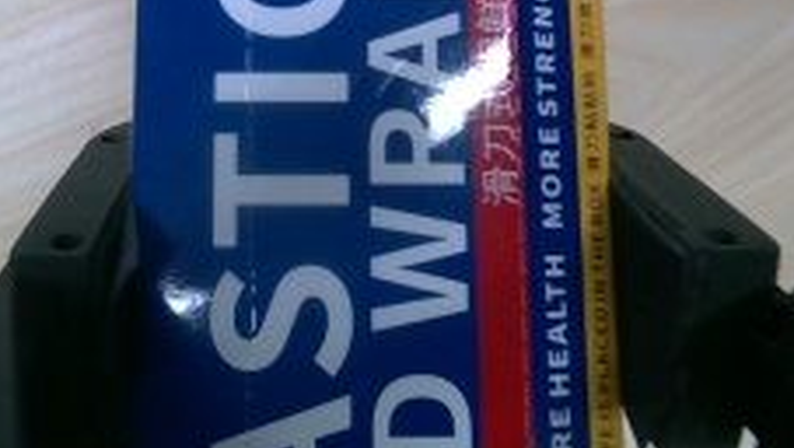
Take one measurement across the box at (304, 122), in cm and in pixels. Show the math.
True size ≈ 5.4 cm
Edge pixels: (138, 122), (603, 122)
Apparent size = 603 - 138 = 465 px
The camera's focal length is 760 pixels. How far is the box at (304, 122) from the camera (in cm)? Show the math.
Depth = focal length * true size / apparent size = 760 * 5.4 / 465 = 8.8 cm
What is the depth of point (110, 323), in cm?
7.4
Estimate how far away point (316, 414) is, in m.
0.081
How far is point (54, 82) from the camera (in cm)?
19.5
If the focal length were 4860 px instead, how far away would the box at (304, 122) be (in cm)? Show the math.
Depth = focal length * true size / apparent size = 4860 * 5.4 / 465 = 56.4 cm
